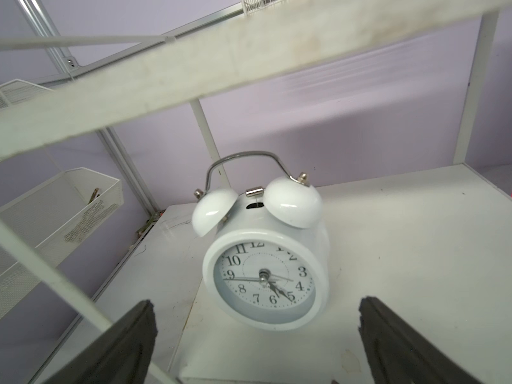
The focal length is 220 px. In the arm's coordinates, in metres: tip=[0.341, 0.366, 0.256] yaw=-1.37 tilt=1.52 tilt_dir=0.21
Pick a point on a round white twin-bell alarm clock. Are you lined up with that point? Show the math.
Round white twin-bell alarm clock: pixel (264, 266)
Where the gripper would land if lowered straight down: (256, 310)
Gap right in the image ≈ -0.001 m
Gap up in the image ≈ 0.042 m
Image right, in the arm's axes = (cos(yaw), sin(yaw)) = (cos(-1.37), sin(-1.37)) = (0.199, -0.980)
Image up, in the arm's axes = (-sin(yaw), cos(yaw)) = (0.980, 0.199)
Move = gap right × image right + gap up × image up = -0.001 × (0.199, -0.980) + 0.042 × (0.980, 0.199) = (0.041, 0.009) m
New position = tip + move = (0.341, 0.366) + (0.041, 0.009) = (0.382, 0.375) m
Distance to move = √(0.041² + 0.009²) = 0.042 m
Lined up (within 0.02 m)? 0.042 ≥ 0.02, so no
